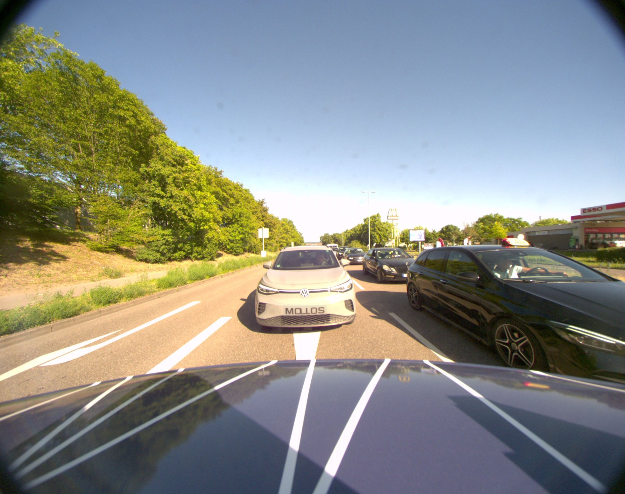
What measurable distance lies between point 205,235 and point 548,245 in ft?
182

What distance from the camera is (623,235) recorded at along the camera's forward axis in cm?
3514

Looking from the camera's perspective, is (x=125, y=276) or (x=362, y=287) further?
(x=125, y=276)

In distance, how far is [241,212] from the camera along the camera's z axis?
27.7 metres

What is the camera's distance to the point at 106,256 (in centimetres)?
1295

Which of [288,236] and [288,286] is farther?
[288,236]

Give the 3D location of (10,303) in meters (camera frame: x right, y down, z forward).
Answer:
(-8.86, 1.58, 6.40)

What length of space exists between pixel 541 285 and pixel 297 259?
4499 millimetres

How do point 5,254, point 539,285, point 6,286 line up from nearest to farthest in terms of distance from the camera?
point 539,285, point 6,286, point 5,254

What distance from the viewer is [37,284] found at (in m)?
8.16

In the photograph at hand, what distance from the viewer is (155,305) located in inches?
285

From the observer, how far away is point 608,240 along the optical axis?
34805 mm

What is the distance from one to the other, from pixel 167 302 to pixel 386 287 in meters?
8.07

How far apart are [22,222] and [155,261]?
18.8 ft

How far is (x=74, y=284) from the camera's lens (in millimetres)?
8969

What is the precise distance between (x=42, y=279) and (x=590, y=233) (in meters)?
60.7

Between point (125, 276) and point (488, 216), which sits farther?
point (488, 216)

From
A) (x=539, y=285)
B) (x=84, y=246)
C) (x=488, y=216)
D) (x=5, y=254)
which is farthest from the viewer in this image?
(x=488, y=216)

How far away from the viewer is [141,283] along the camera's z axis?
30.6 ft

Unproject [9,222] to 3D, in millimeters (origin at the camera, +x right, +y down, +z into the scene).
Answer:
(-14754, -1311, 10650)

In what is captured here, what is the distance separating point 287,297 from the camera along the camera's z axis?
366cm

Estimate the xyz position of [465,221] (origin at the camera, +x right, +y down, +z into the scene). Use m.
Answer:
(26.81, -5.01, 38.75)

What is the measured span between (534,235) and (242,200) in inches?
2099
